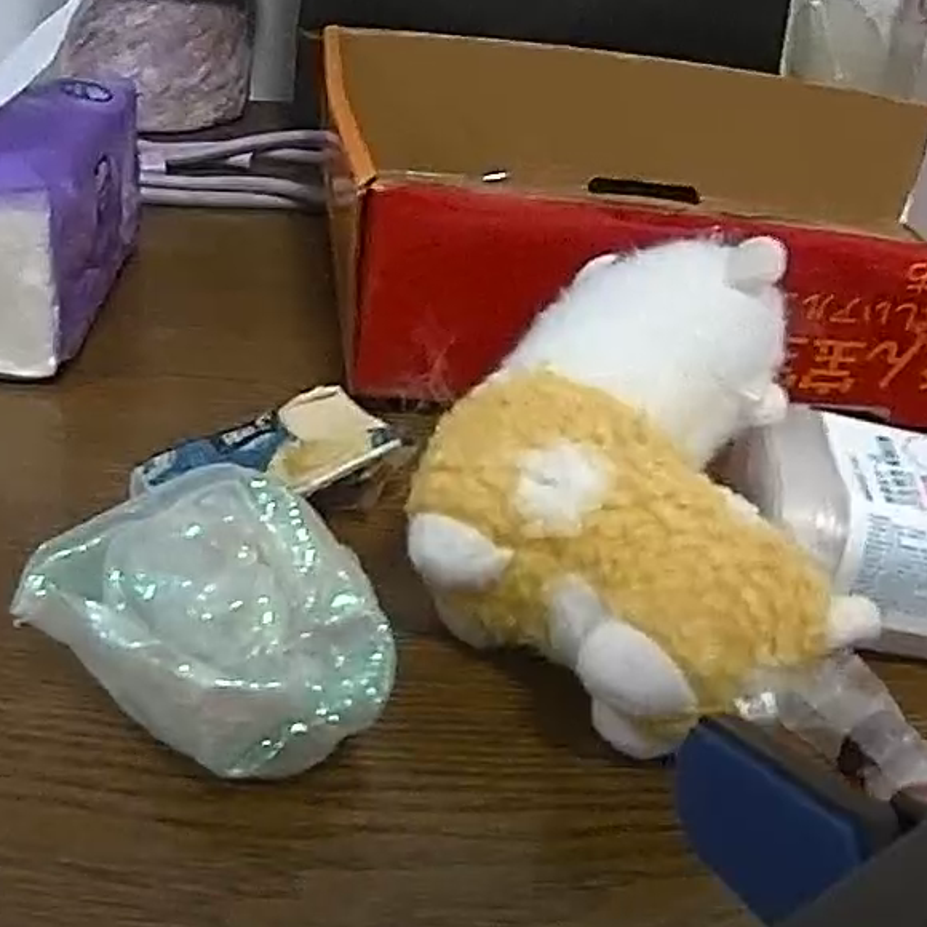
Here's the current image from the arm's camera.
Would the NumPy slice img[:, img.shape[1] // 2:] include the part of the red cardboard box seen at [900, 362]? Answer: Yes
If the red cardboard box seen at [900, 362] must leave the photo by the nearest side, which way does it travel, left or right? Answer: Right
